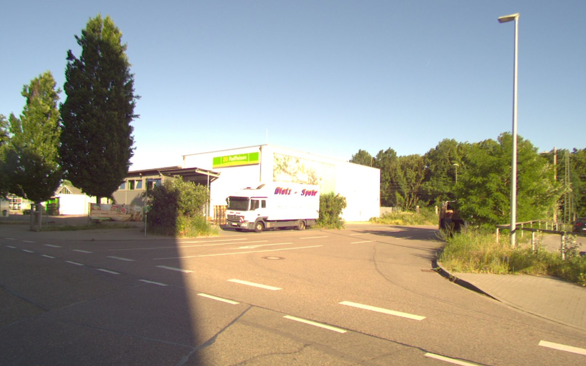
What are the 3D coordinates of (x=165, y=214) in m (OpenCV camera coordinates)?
(-7.72, 1.85, 22.76)

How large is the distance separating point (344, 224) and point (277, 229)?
28.4 feet

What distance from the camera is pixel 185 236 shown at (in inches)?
841

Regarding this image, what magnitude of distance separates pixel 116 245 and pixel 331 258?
11.6 metres

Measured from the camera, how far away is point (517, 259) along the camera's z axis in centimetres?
1047

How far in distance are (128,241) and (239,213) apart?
24.9 feet

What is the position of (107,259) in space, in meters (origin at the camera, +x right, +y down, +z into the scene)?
(-6.01, 2.41, 12.08)

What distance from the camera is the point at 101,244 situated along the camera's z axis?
19412 mm

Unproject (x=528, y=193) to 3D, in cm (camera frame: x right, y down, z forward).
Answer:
(1230, 57, 2067)

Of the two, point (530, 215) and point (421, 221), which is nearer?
point (530, 215)

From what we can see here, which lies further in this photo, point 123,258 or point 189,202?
point 189,202

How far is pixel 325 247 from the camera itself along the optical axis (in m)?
19.8

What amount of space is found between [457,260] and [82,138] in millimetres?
23012

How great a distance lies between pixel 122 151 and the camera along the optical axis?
2679 cm

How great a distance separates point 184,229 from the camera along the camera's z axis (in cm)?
2264

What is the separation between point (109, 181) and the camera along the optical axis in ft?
84.7

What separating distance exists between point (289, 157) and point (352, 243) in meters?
20.3

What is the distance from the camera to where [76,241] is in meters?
20.7

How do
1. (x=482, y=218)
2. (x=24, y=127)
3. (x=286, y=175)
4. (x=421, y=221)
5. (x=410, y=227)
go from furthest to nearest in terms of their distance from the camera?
(x=421, y=221) > (x=410, y=227) > (x=286, y=175) > (x=24, y=127) > (x=482, y=218)

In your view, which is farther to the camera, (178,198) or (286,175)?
(286,175)

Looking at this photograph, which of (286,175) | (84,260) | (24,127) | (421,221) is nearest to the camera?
(84,260)

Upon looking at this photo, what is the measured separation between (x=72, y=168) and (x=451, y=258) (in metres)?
23.6

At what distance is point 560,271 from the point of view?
9.92 meters
